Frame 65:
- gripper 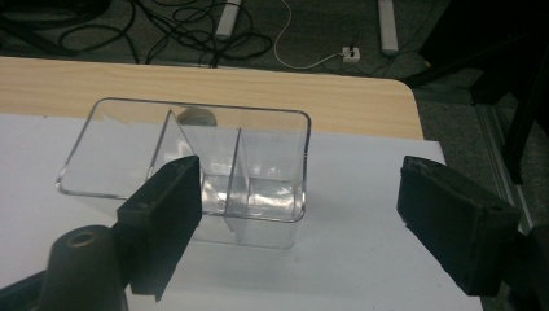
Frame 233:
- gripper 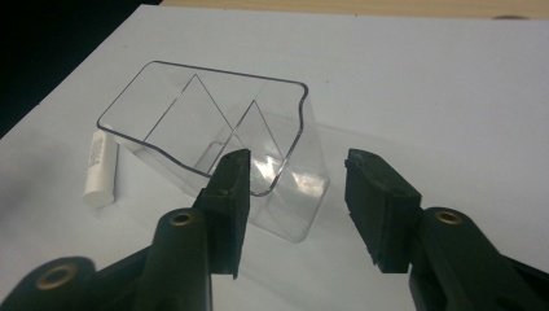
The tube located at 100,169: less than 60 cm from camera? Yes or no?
Yes
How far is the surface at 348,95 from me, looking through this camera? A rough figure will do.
27 cm
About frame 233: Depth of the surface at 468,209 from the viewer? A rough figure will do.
19 cm
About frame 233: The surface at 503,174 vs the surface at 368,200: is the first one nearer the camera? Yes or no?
No
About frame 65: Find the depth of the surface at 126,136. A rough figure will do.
20 cm
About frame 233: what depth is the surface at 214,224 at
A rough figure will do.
7 cm
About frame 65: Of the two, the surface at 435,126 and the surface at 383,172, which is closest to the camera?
The surface at 383,172
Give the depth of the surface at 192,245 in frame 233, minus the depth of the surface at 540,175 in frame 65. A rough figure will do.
-82 cm
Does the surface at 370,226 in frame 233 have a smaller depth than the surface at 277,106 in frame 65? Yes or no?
Yes
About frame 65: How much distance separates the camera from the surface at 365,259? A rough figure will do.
22 cm
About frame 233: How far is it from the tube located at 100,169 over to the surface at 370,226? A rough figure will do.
29 cm
